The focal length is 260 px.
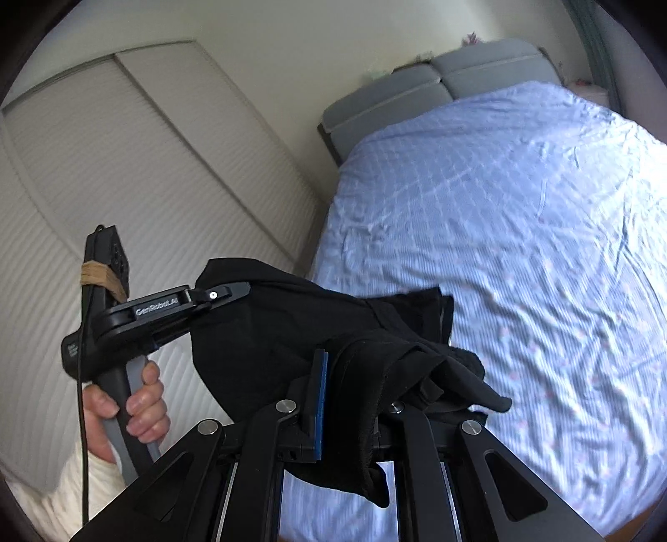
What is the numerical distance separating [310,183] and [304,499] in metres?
2.43

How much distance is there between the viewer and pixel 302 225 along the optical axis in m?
2.05

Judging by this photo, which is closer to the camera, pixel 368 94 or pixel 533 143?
pixel 533 143

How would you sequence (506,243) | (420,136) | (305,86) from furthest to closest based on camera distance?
(305,86) > (420,136) > (506,243)

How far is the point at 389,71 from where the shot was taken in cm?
143.0

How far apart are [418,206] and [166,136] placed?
57.01 inches

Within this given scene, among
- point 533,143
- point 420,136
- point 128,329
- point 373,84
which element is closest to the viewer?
point 128,329

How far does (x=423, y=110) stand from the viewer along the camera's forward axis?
1.31m

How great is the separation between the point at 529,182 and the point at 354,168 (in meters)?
1.04

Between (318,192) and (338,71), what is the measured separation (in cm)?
120.7

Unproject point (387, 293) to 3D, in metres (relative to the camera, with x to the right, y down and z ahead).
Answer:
(0.126, 0.017, 0.639)

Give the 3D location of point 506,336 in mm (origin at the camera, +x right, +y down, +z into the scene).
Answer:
(312, 92, 398)

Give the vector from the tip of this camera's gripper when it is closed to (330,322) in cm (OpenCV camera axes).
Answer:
(-0.7, -0.9, 6.7)

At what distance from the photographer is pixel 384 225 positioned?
0.85 meters

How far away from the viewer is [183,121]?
118.2cm

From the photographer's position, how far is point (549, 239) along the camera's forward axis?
0.44 metres

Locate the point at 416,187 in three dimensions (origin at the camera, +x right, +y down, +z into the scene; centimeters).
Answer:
(29.6, -37.5, 89.0)

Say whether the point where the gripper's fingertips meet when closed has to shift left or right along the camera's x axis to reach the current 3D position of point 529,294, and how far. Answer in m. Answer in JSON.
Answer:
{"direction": "right", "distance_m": 0.380}

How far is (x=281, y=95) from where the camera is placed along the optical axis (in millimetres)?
1728

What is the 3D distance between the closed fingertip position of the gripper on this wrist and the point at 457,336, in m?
0.41

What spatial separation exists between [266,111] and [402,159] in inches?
60.13

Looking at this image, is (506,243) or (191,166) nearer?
(506,243)

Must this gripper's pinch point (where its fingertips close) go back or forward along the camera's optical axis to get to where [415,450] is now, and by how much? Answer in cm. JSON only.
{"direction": "back", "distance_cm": 7.3}

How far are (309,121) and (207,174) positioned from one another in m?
1.09

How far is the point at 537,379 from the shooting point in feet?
1.04

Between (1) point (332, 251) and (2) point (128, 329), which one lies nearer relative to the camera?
(2) point (128, 329)

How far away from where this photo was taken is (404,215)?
0.82 m
